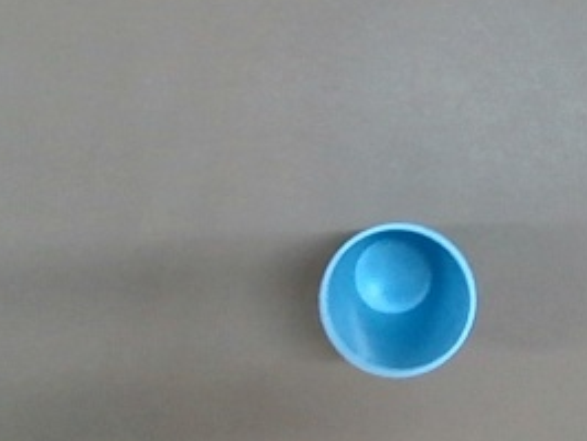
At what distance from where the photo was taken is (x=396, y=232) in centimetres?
50.0

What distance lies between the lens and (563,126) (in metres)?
0.52

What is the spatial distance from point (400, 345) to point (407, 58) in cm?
17.7

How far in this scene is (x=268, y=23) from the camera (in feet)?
1.74

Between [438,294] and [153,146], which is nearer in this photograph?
[438,294]

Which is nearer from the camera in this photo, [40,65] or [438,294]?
[438,294]

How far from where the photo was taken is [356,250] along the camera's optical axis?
0.50 m

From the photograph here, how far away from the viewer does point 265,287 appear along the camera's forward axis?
54.2cm

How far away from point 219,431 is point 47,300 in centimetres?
13.6

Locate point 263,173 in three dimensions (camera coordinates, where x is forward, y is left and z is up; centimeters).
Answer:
(53.8, 1.7, 2.9)

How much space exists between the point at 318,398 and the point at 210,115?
19.0 cm

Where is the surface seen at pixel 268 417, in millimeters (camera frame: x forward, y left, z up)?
(548, 15, -126)

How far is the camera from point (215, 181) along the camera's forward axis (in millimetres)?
541

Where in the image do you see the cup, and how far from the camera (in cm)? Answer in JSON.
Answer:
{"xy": [398, 300], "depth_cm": 53.3}

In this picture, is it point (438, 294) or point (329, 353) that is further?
point (329, 353)

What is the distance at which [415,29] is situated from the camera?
523 mm

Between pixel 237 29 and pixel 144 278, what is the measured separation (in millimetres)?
165

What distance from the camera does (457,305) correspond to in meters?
0.47
